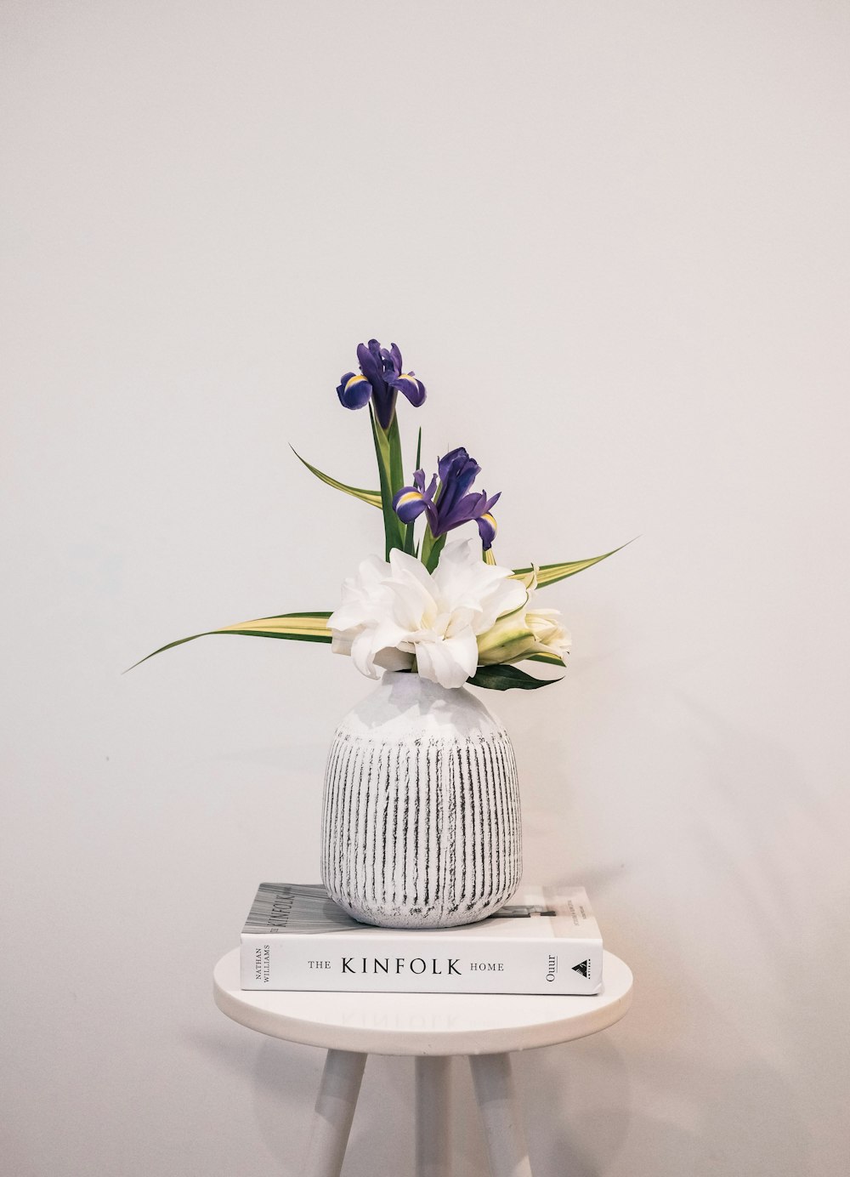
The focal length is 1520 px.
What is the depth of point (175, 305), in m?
1.538
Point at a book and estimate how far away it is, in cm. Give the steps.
Position in the image: (420, 957)
Endpoints: (243, 946), (600, 950)
Apparent span = √((600 − 243)² + (950 − 946)²) = 357 px
Physical span ≈ 27.6 cm
Distance = focal length × physical span / apparent span = 1520 × 27.6 / 357 = 117.5 cm
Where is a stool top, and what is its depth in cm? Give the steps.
Position in the image: (425, 1016)
Endpoints: (220, 1009), (622, 1016)
Apparent span = √((622 − 220)² + (1016 − 1009)²) = 402 px
Physical span ≈ 29.9 cm
Distance = focal length × physical span / apparent span = 1520 × 29.9 / 402 = 113.1 cm
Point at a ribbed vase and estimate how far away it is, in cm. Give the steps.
Position in the image: (421, 808)
Endpoints: (419, 676), (423, 925)
Apparent span = √((423 − 419)² + (925 − 676)²) = 249 px
Physical span ≈ 19.7 cm
Distance = focal length × physical span / apparent span = 1520 × 19.7 / 249 = 120.3 cm
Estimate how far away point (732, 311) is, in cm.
148.9
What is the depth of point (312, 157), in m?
1.535
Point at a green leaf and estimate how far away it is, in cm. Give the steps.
Position in the image: (264, 630)
Endpoints: (128, 668), (325, 621)
Apparent span = √((325 − 128)² + (668 − 621)²) = 203 px
Physical span ≈ 17.1 cm
Distance = focal length × physical span / apparent span = 1520 × 17.1 / 203 = 128.0 cm
